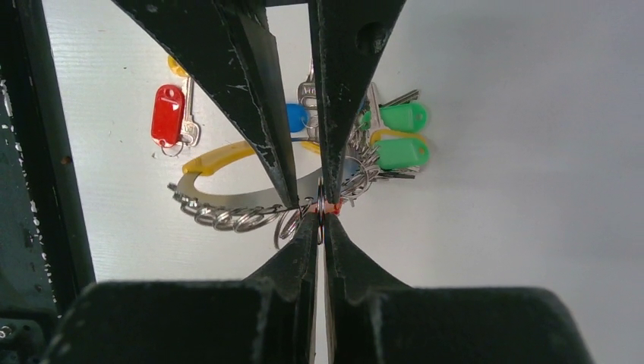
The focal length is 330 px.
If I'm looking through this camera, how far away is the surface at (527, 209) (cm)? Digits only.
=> 27
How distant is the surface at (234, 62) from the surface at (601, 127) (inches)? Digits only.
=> 11
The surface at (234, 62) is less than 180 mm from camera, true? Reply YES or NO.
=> YES.
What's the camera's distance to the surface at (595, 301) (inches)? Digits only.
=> 11
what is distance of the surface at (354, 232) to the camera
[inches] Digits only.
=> 11
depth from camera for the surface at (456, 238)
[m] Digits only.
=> 0.28
